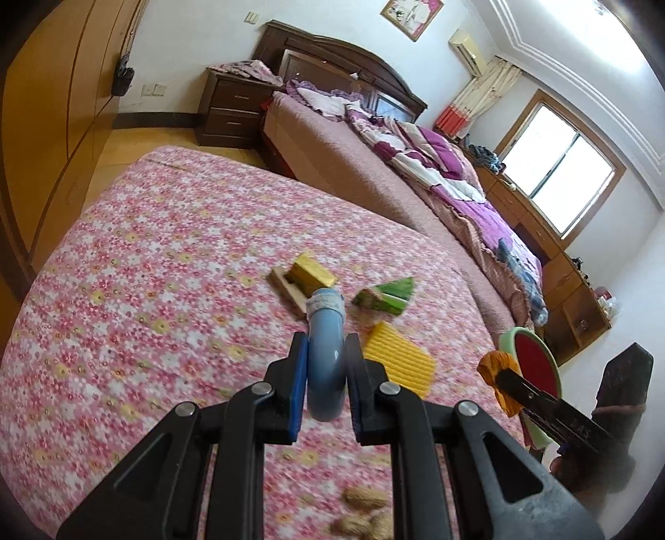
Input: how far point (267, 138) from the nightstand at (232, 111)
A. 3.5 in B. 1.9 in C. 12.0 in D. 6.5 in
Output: C
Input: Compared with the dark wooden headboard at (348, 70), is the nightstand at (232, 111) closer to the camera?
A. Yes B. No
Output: A
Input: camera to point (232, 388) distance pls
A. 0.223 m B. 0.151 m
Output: B
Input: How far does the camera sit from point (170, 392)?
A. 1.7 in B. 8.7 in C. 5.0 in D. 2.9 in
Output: C
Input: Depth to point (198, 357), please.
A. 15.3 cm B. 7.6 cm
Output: A
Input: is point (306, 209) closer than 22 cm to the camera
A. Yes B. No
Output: B
